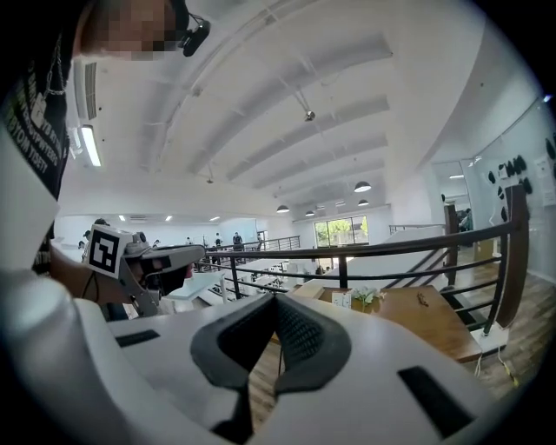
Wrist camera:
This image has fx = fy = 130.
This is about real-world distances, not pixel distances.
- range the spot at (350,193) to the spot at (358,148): 257cm
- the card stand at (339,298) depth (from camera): 54cm
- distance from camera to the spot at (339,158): 388cm
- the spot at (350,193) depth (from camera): 572cm
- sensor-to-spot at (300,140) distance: 312cm
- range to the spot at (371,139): 313cm
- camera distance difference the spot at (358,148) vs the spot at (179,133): 137cm
